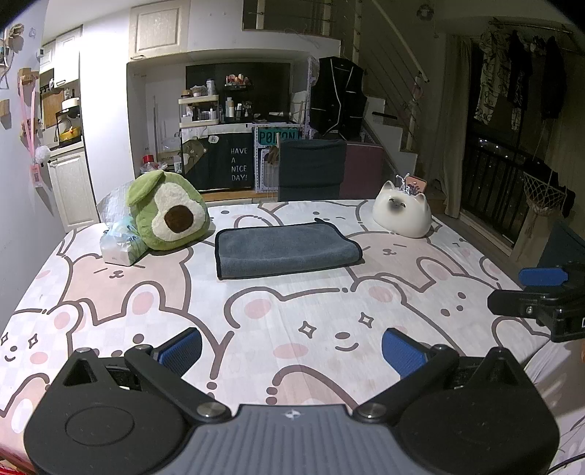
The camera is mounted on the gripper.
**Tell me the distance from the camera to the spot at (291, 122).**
I'd say 2.23 m.

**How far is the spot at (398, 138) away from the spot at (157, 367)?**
They're about 2.69 m apart.

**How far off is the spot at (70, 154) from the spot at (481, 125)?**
4.03 m

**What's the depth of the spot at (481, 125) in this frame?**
Approximately 2.14 m.

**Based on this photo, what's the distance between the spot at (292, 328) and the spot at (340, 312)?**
approx 0.09 m

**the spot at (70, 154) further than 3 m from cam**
No.

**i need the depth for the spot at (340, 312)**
It's about 0.45 m away.

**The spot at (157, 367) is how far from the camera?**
About 0.08 m.

